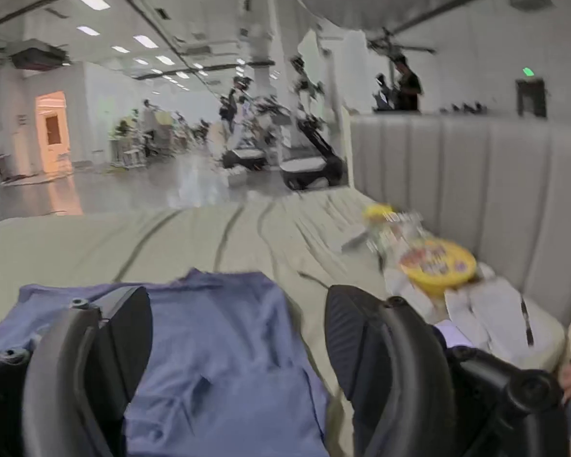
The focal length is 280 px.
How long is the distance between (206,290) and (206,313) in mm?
72

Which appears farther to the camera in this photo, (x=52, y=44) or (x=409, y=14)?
(x=52, y=44)

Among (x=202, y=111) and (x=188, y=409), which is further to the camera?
(x=202, y=111)

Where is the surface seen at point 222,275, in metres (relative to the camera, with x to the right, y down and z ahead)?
(-0.144, 0.113, 0.633)

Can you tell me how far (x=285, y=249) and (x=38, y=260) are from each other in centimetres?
80.7

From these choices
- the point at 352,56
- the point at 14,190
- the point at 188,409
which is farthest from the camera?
the point at 14,190

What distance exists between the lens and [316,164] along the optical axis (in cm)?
296.0

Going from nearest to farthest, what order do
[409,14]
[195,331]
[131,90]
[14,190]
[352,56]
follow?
[195,331] < [409,14] < [352,56] < [14,190] < [131,90]

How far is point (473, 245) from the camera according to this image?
2.039 feet

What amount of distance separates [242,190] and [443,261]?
2946 millimetres

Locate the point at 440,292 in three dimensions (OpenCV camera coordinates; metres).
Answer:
(0.321, 0.144, 0.516)

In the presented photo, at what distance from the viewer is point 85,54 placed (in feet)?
16.35

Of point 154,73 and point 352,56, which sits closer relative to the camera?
point 352,56

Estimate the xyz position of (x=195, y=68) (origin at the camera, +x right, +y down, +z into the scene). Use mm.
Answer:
(-2463, -4451, 6476)

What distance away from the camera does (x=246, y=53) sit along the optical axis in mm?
6490

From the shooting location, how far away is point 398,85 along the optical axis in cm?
359.5

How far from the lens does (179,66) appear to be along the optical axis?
632.3 cm

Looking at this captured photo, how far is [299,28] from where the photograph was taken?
5106 millimetres

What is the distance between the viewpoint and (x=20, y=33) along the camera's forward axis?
331.2 centimetres

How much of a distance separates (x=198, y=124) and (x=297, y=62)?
4765 mm

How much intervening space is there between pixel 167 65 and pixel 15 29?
183.49 inches

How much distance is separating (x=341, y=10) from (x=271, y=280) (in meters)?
1.24

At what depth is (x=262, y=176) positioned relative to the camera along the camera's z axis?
3.89m
